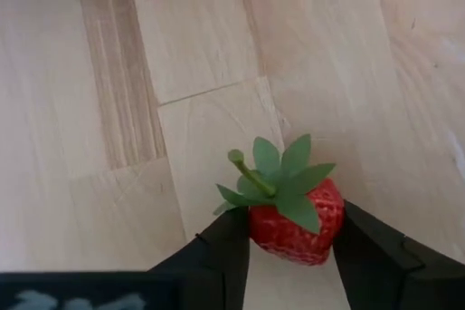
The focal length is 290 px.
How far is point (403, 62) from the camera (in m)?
0.103
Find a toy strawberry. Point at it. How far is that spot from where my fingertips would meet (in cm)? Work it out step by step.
Where the fingertips would meet: pixel (289, 210), depth ≈ 10.9 cm
Toy strawberry: pixel (288, 192), depth ≈ 9.5 cm
Ahead = object depth - fingertip depth = 9.5 - 10.9 = -1.4 cm
Right of the fingertips ≈ -0.2 cm
Down from the fingertips ≈ -0.8 cm
Distance = √(ahead² + right² + down²) = √((-1.4)² + (-0.2)² + (-0.8)²) = 1.6 cm
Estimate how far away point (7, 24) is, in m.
0.128
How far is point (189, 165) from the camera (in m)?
0.115
